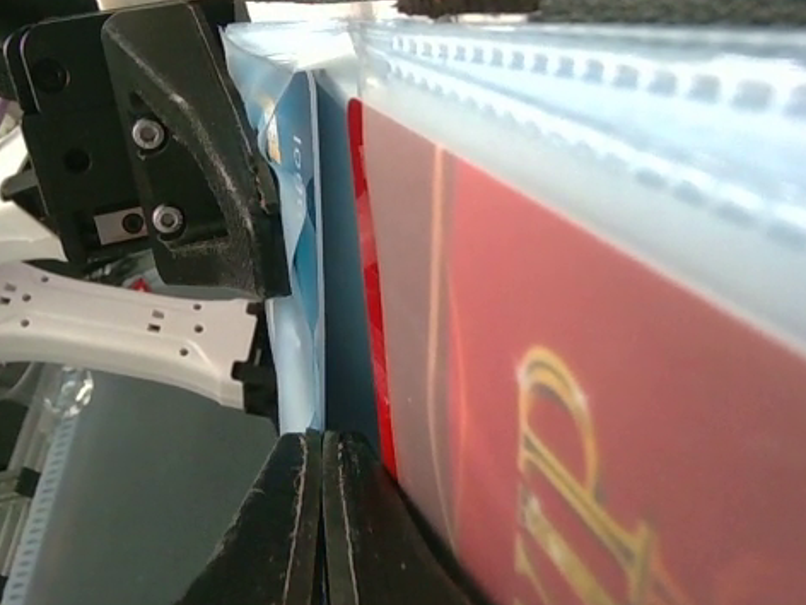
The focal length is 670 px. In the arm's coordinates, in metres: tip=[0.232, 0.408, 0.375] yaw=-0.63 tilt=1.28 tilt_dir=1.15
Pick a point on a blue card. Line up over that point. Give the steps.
Blue card: at (292, 253)
Where the gripper would land: below the picture
Error right in the picture ≈ 0.006 m
Error up in the picture ≈ 0.024 m
Picture right, in the arm's axes = (cos(yaw), sin(yaw)) = (cos(-0.63), sin(-0.63)) = (0.808, -0.589)
Picture up, in the arm's axes = (-sin(yaw), cos(yaw)) = (0.589, 0.808)
Move = error right · picture right + error up · picture up = 0.006 · (0.808, -0.589) + 0.024 · (0.589, 0.808) = (0.019, 0.016) m
Target = tip + move = (0.232, 0.408) + (0.019, 0.016) = (0.251, 0.424) m
Distance to move = √(0.019² + 0.016²) = 0.025 m
Lined up before the move (within 0.02 m)? 0.025 ≥ 0.02, so no
